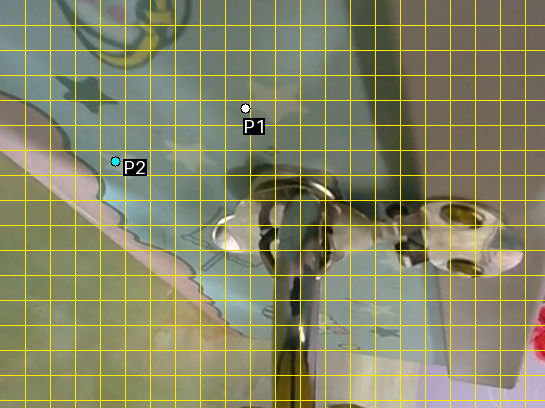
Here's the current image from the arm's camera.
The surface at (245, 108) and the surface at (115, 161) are 2.5 cm apart.
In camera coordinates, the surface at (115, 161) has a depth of 7.9 cm.
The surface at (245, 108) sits 6.4 cm from the camera.
